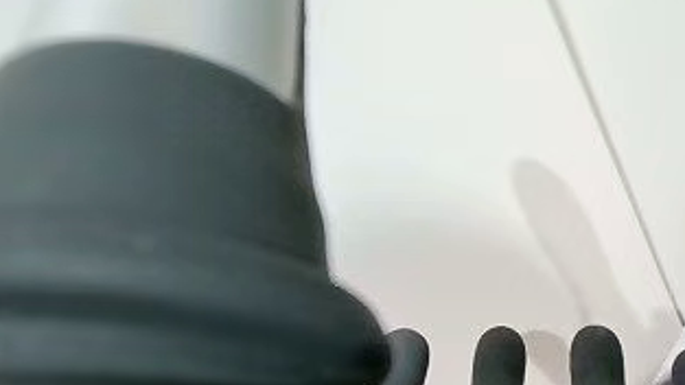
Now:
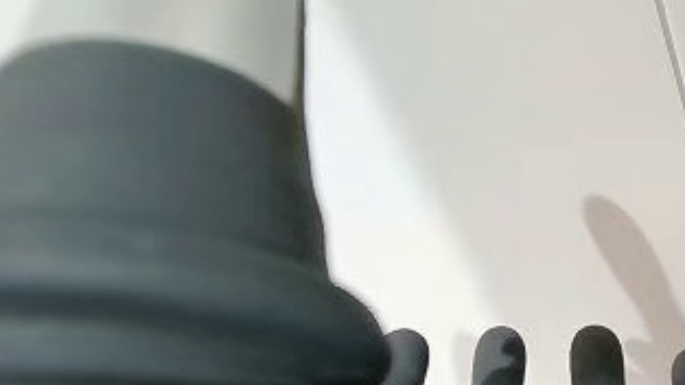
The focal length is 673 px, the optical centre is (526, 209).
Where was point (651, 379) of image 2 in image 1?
out of view
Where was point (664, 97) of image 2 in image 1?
[581, 120]
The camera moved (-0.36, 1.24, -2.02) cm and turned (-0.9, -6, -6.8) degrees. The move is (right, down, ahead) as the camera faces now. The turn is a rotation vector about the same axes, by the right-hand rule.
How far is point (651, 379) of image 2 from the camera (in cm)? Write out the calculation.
Same point in image 1: out of view, so can't triangulate
Depth ≈ 48.2 cm
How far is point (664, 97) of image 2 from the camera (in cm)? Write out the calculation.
Same point in image 1: (581, 120)
Lens distortion: small
Without the rotation = (581, 120) rotated by (0.9, 6, 6.8) degrees = (664, 119)
Disparity in y = 119 - 97 = 22 px
Pixels from centre = 119 - 209 = -90 px
Depth = (focal length × move down - pixels from centre × move ahead) / disparity = (673 × 1.24 - (-90) × (-2.02)) / 22 = (834.52 - 181.8) / 22 = 652.72 / 22 = 29.7 cm
